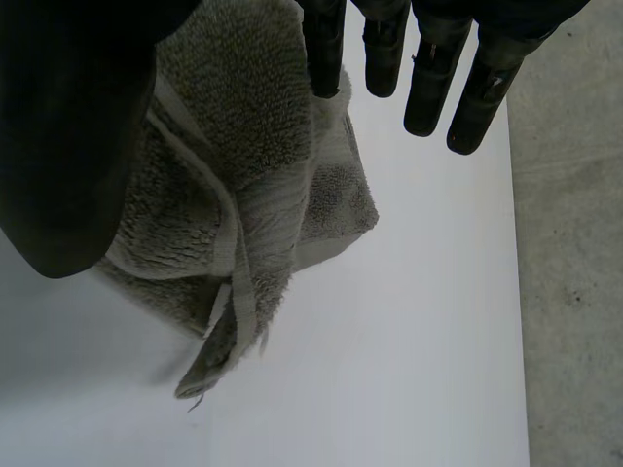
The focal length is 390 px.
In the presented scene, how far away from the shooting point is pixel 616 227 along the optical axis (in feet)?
1.74

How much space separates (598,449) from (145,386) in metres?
0.60

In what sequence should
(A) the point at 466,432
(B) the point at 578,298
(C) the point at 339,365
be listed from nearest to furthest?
(C) the point at 339,365 < (A) the point at 466,432 < (B) the point at 578,298

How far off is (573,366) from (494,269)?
0.579 feet

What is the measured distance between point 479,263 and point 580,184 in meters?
0.21

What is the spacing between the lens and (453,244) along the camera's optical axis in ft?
1.57

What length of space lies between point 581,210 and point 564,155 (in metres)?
0.09

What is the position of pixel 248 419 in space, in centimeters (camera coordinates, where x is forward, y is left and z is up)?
(25.2, 3.9, -12.5)

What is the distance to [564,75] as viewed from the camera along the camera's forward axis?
0.61 metres

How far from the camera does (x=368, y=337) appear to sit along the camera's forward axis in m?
0.35

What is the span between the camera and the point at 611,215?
536 mm

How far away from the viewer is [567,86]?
0.60 meters

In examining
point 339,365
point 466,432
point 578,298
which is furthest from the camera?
point 578,298

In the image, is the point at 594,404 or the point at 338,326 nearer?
the point at 338,326

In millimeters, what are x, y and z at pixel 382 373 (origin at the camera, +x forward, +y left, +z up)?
(353, -68, -132)

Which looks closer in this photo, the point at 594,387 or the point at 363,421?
the point at 363,421

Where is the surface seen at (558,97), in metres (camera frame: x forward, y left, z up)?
(0.609, -0.401, 0.213)

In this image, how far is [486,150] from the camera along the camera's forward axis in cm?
57.8

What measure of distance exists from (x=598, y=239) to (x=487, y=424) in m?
0.30

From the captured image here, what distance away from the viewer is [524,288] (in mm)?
601

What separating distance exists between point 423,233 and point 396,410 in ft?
0.62

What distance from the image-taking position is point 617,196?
0.54 metres

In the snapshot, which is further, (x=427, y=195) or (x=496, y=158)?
(x=496, y=158)
